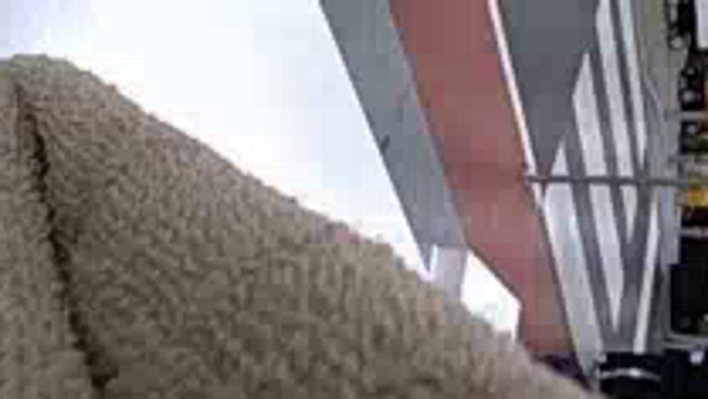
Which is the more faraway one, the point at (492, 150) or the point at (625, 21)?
The point at (625, 21)

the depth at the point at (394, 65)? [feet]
8 ft

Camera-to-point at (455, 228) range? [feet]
10 ft

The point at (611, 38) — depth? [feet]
16 ft

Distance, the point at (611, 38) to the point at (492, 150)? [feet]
8 ft

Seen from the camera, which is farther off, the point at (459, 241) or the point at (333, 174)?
The point at (459, 241)

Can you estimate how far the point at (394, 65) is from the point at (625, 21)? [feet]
12 ft

